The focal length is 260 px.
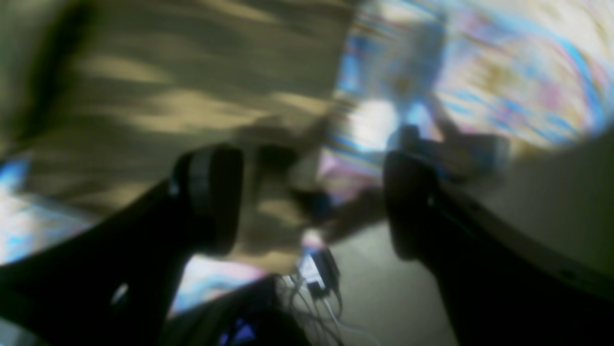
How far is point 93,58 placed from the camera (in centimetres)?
12.3

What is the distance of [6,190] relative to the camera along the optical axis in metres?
0.134

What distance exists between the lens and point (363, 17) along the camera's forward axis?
130 millimetres

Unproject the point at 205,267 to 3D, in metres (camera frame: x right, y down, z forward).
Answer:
(-0.060, 0.056, 0.156)

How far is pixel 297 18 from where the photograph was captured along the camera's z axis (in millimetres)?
131

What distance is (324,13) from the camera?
13.1 cm

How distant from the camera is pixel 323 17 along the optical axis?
0.131 meters

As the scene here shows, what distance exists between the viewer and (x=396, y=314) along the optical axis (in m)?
0.159

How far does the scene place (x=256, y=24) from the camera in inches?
5.19

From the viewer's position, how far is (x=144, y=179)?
12.9cm
